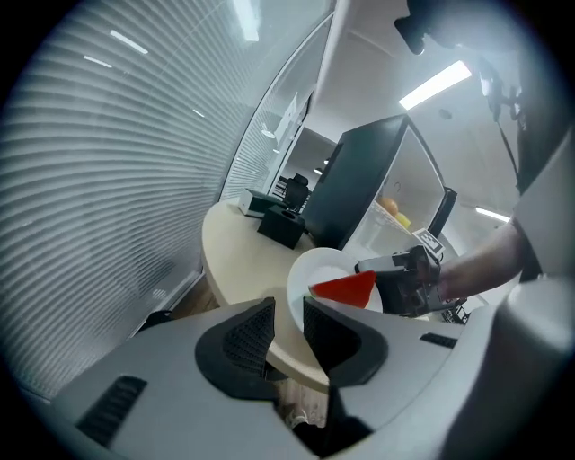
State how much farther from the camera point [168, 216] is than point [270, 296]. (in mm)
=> 239 millimetres
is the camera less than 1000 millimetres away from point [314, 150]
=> no
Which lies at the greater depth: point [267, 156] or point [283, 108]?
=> point [267, 156]
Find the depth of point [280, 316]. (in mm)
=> 162 millimetres
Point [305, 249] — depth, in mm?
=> 415 millimetres
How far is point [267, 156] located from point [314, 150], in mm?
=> 2210 millimetres
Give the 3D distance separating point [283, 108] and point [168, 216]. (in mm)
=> 1197 millimetres
